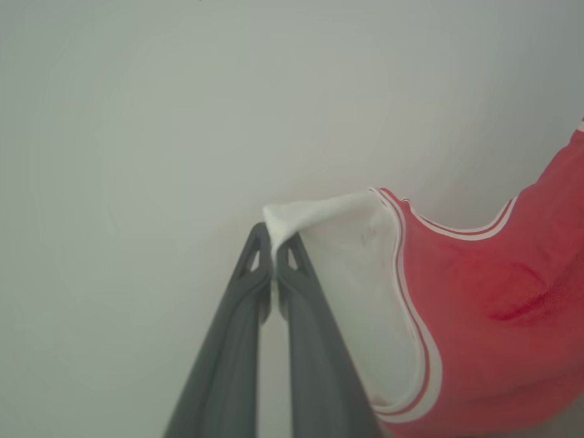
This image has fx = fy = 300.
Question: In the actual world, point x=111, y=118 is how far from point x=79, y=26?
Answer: around 7.6 centimetres

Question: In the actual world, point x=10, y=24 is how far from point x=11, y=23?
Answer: around 0.1 centimetres

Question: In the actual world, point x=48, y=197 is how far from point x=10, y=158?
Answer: around 4.7 centimetres

